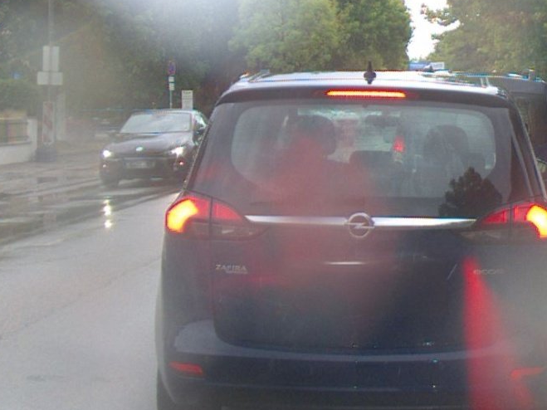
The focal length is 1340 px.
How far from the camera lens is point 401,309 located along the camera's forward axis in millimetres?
5269

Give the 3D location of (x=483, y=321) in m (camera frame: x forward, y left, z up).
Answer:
(5.33, -0.83, -0.45)

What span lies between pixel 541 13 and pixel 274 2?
23.0 meters

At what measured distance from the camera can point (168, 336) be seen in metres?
5.38

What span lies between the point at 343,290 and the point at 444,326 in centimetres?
42

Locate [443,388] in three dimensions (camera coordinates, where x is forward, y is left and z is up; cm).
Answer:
(537, -68, -70)

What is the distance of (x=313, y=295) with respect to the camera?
5.30 meters

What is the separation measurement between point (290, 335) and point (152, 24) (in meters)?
42.2

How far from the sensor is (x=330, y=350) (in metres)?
5.33

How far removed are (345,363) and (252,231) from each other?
0.63 metres

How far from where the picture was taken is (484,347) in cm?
525

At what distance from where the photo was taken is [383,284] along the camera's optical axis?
5.31 metres

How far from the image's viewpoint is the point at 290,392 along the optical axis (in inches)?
210

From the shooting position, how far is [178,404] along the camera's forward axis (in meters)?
5.39

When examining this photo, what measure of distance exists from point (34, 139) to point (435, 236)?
32391 millimetres

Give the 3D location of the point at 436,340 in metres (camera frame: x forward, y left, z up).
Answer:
(5.26, -0.64, -0.51)

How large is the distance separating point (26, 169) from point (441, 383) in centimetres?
2887

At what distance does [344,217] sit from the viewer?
5.30 meters
